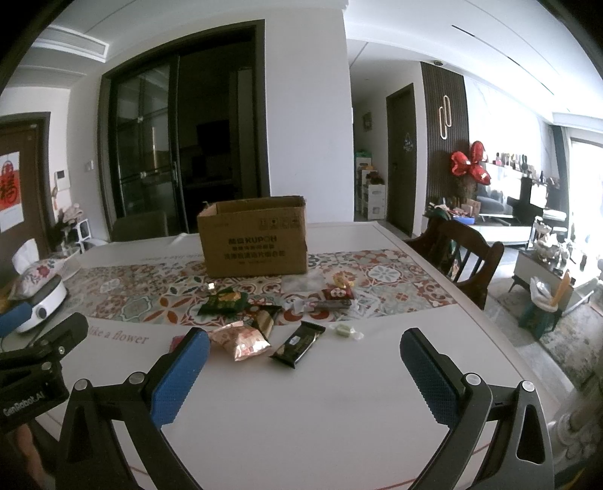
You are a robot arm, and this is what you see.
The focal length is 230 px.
Of the wooden chair at [457, 256] and the green bag at [224, 301], which sits deeper in the scene? Answer in a sentence.
As for the wooden chair at [457, 256] and the green bag at [224, 301], the farther away is the wooden chair.
What's the range from the camera to the small wrapped candy at [344, 331]? Measure in cm. A rough figure will do. Answer in a sentence.
Relative to the camera, the small wrapped candy at [344, 331] sits at a depth of 32 cm.
The point at [392, 213] is how far from the dark bar at [298, 343]? Measure in cm. A rough figure will do. Answer in a sentence.
The estimated distance from the point at [392, 213] to the dark bar at [298, 343] is 349 cm.
Estimate the real-world distance between the wooden chair at [457, 256] and the small wrapped candy at [344, 331]. Measure in cm. A rough figure will do. Answer in a sentence.
As the crow flies, the wooden chair at [457, 256] to the small wrapped candy at [344, 331] is 55 cm.
